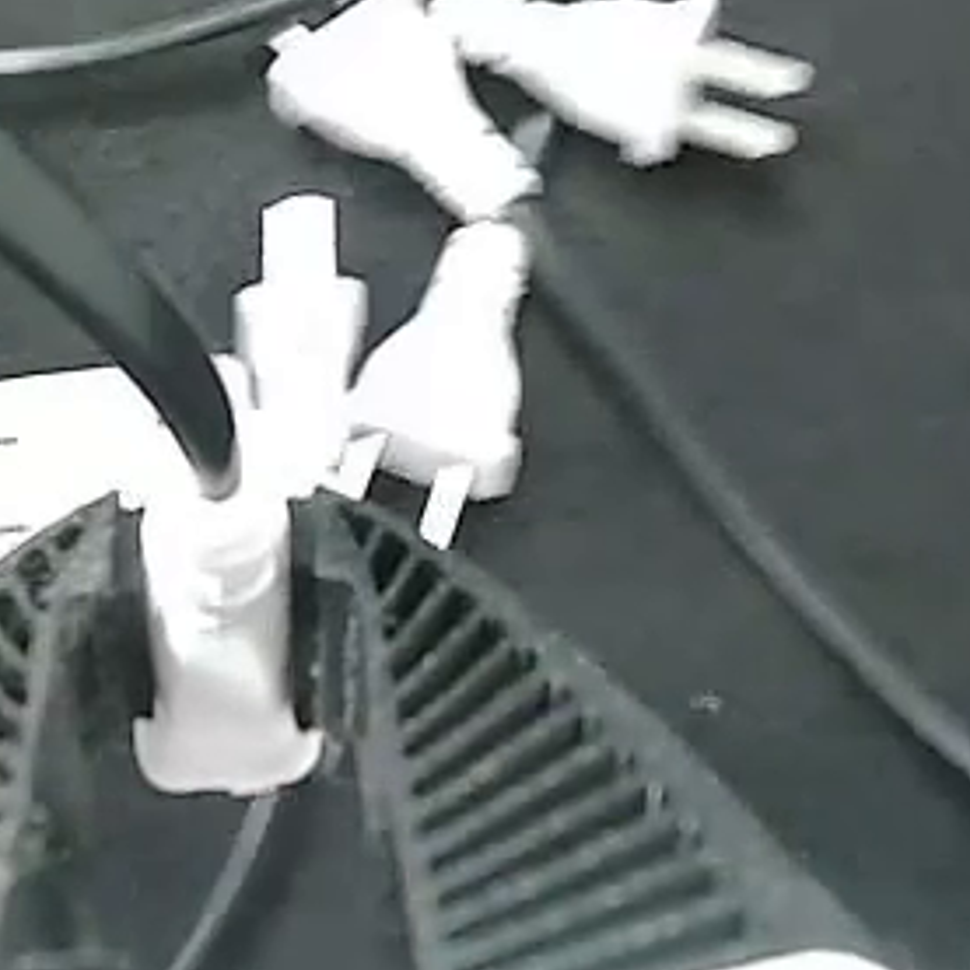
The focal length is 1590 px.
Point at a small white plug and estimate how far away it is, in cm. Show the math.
Pixel: (639, 71)
Opposite edges: (495, 72), (807, 87)
Apparent size = sqrt((807 - 495)^2 + (87 - 72)^2) = 312 px
Physical size: about 4.5 cm
Distance = focal length * physical size / apparent size = 1590 * 4.5 / 312 = 22.9 cm
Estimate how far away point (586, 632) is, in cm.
20.8
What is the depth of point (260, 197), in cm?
23.9
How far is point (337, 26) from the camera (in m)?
0.236
